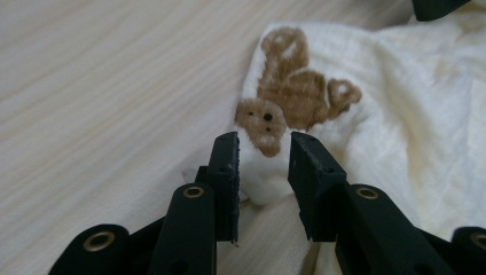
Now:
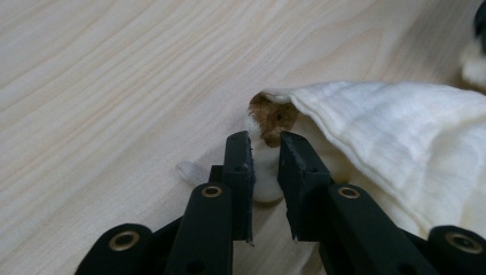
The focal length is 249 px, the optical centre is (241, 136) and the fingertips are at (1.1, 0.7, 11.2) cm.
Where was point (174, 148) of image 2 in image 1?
[180, 155]
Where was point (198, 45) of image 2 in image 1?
[204, 61]
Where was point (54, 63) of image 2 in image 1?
[67, 72]
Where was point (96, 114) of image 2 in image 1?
[107, 121]
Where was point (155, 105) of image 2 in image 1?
[162, 116]
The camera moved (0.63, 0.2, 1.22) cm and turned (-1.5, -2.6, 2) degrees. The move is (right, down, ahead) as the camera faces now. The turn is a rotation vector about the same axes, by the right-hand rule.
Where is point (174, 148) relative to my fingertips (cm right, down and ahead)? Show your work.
Same point in image 1: (180, 155)
Lens distortion: small
Corrected for the turn = (180, 155) rotated by (1.5, 2.6, -2) degrees = (193, 150)
Parallax in x = 193 - 174 = 19 px
Pixels from centre = 193 - 241 = -48 px
Depth = (focal length × move right - pixels from centre × move ahead) / parallax = (249 × 0.63 - (-48) × 1.22) / 19 = (156.87 - (-58.56)) / 19 = 215.43 / 19 = 11.3 cm
Right of the camera = (x - centre x) × depth / focal length = (174 - 241) × 11.3 / 249 = -3.0 cm
Down from the camera = (y - centre y) × depth / focal length = (148 - 136) × 11.3 / 249 = 0.5 cm
Offset = (right, down, depth) - fingertips = (-3.0, 0.5, 11.3) - (1.1, 0.7, 11.2) = (-4.1, -0.2, 0.1) cm
Between the fingers? maybe
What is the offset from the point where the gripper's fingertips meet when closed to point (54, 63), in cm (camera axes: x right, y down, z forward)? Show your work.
Same point in image 1: (67, 72)
Lens distortion: small
Corrected for the turn = (67, 72) rotated by (1.5, 2.6, -2) degrees = (80, 73)
Parallax in x = 80 - 54 = 26 px
Pixels from centre = 80 - 241 = -161 px
Depth = (focal length × move right - pixels from centre × move ahead) / parallax = (249 × 0.63 - (-161) × 1.22) / 26 = (156.87 - (-196.42)) / 26 = 353.29 / 26 = 13.6 cm
Right of the camera ≈ -10.4 cm
Down from the camera ≈ -4.1 cm
Offset = (right, down, depth) - fingertips = (-10.4, -4.1, 13.6) - (1.1, 0.7, 11.2) = (-11.5, -4.8, 2.4) cm
Between the fingers? no
